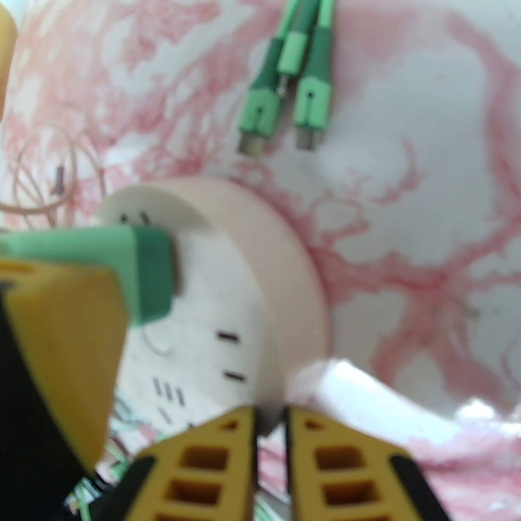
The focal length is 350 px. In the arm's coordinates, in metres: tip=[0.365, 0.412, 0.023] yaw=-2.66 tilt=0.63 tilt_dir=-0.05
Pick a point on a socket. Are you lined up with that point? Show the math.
Socket: pixel (232, 293)
Where the gripper would land if lowered vertically: (282, 426)
Error right in the image ≈ -0.012 m
Error up in the image ≈ 0.039 m
Image right, in the arm's axes = (cos(yaw), sin(yaw)) = (cos(-2.66), sin(-2.66)) = (-0.886, -0.463)
Image up, in the arm's axes = (-sin(yaw), cos(yaw)) = (0.463, -0.886)
Move = error right × image right + error up × image up = -0.012 × (-0.886, -0.463) + 0.039 × (0.463, -0.886) = (0.029, -0.029) m
Goal = tip + move = (0.365, 0.412) + (0.029, -0.029) = (0.394, 0.383) m
Distance to move = √(0.029² + (-0.029)²) = 0.041 m
Lined up (within 0.02 m)? 0.041 ≥ 0.02, so no
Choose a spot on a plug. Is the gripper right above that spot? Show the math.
Plug: pixel (118, 245)
Where the gripper would land if lowered vertically: (282, 426)
Error right in the image ≈ -0.029 m
Error up in the image ≈ 0.054 m
Image right, in the arm's axes = (cos(yaw), sin(yaw)) = (cos(-2.66), sin(-2.66)) = (-0.886, -0.463)
Image up, in the arm's axes = (-sin(yaw), cos(yaw)) = (0.463, -0.886)
Move = error right × image right + error up × image up = -0.029 × (-0.886, -0.463) + 0.054 × (0.463, -0.886) = (0.051, -0.034) m
Goal = tip + move = (0.365, 0.412) + (0.051, -0.034) = (0.416, 0.378) m
Distance to move = √(0.051² + (-0.034)²) = 0.061 m
Lined up (within 0.02 m)? 0.061 ≥ 0.02, so no
